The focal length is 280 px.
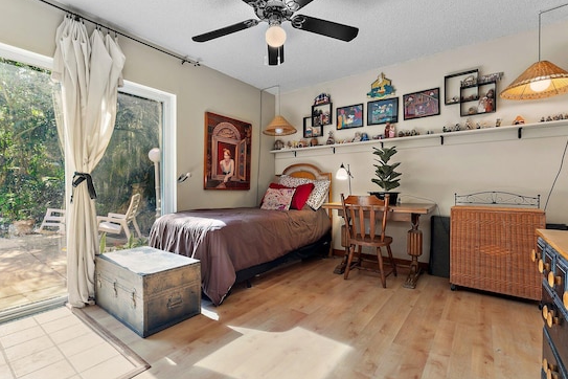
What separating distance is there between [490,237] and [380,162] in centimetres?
147

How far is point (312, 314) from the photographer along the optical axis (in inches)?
82.7

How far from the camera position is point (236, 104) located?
3.90 metres

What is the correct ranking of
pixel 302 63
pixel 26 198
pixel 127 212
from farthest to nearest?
pixel 302 63, pixel 127 212, pixel 26 198

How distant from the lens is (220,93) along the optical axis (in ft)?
12.0

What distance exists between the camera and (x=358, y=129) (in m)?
3.71

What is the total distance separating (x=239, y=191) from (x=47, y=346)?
260 centimetres

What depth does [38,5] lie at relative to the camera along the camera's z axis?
217cm

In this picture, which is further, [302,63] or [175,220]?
[302,63]

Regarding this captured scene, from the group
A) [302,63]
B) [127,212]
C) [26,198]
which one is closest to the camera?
[26,198]

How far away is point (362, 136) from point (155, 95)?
2482 millimetres

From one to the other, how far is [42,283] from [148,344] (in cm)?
131

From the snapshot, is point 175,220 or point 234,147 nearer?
point 175,220

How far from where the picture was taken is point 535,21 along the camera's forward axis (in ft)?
8.28

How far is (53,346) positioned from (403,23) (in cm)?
358

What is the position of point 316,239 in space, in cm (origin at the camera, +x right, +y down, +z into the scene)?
(40, 62, 347)

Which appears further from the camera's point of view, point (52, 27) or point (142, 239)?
point (142, 239)

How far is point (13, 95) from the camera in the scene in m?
2.15

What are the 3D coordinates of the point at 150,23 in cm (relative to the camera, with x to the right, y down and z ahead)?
(-122, -151, 257)

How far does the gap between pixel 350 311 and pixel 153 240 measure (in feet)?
6.25

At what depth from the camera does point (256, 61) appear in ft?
10.9

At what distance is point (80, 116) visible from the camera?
2306 mm

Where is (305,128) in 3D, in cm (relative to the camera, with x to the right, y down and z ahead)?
(33, -90, 416)
